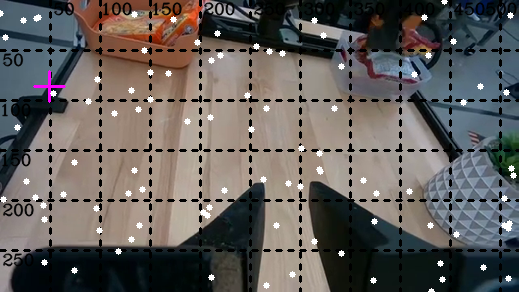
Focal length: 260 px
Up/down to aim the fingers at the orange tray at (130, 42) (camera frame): up
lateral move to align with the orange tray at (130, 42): left 230 millimetres
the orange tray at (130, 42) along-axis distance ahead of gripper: 379 millimetres
